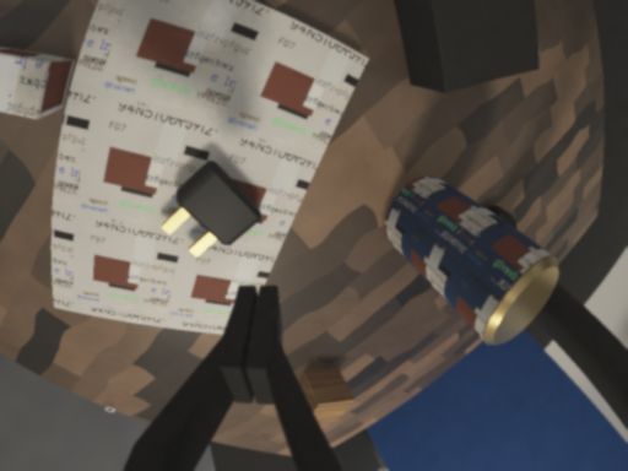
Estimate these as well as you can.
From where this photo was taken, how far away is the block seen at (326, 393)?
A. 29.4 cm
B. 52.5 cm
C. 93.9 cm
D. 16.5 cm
A.
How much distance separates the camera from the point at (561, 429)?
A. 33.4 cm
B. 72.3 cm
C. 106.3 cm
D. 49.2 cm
B.
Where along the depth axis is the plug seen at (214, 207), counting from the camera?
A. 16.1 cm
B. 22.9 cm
A.
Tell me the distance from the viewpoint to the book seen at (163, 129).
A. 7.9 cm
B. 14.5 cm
B.
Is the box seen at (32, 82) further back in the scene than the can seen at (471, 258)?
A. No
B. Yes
A.
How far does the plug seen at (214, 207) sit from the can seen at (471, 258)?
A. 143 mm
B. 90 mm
A.
